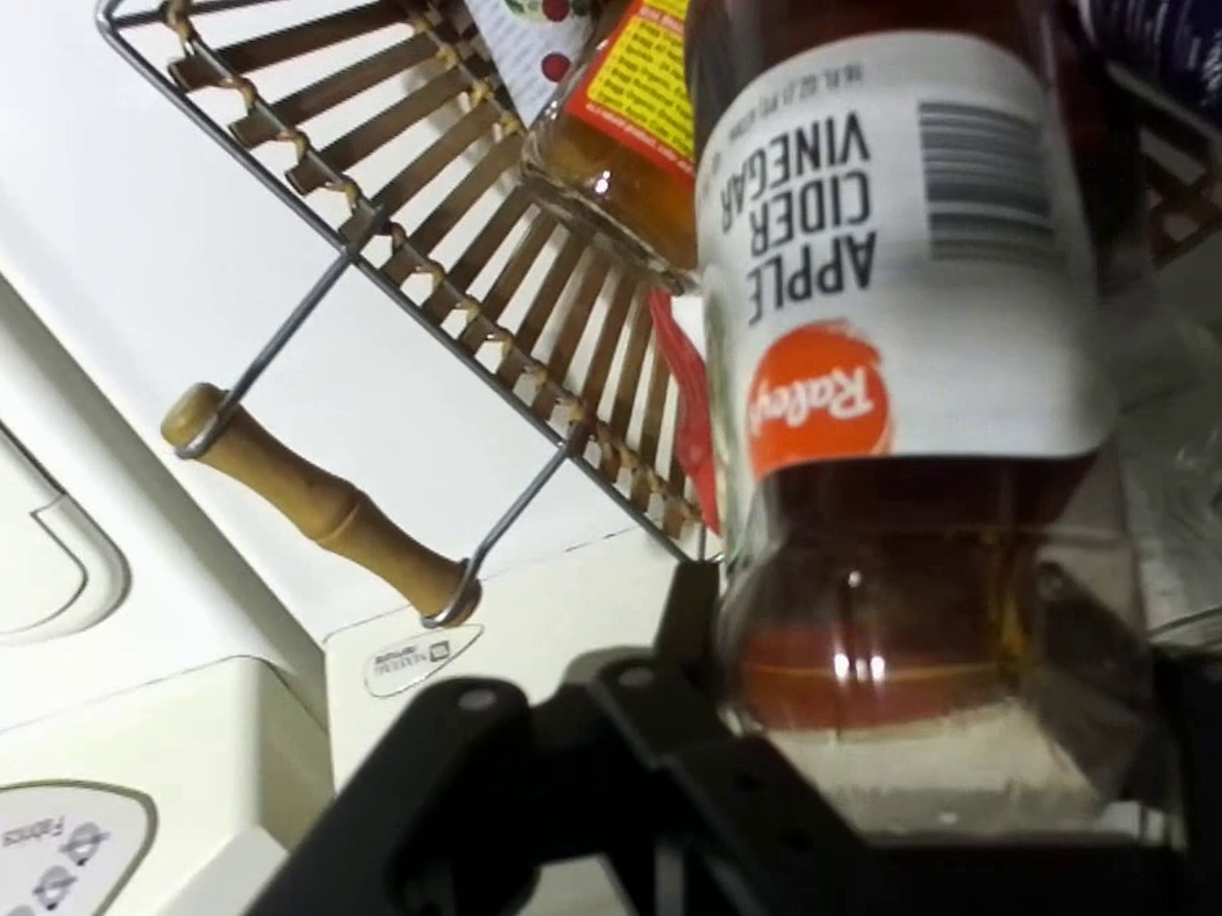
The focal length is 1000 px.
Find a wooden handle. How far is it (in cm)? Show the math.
Pixel: (316, 496)
Endpoints: (176, 404), (457, 595)
Apparent size = √((457 - 176)² + (595 - 404)²) = 340 px
True size ≈ 9.8 cm
Depth = focal length · true size / apparent size = 1000 · 9.8 / 340 = 28.8 cm
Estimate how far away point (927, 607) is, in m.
0.12
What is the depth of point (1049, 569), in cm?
12.2
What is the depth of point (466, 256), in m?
0.32
